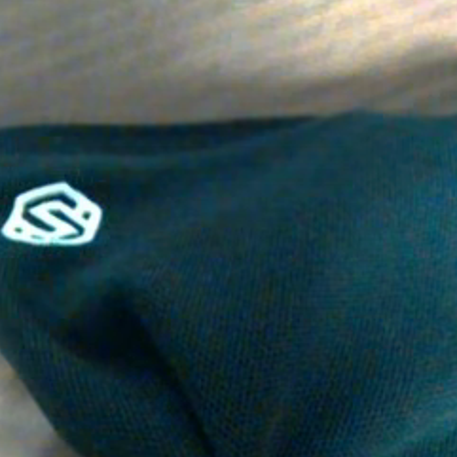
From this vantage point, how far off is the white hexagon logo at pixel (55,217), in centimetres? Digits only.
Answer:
13.5
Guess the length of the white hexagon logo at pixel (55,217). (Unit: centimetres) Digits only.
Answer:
2.0
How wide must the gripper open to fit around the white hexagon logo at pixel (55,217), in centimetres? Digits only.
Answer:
1.4
